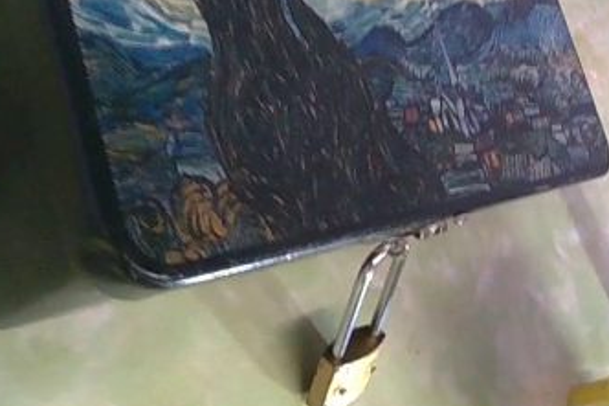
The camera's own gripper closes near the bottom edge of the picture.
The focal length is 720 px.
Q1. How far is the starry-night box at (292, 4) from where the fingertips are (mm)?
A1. 123 mm

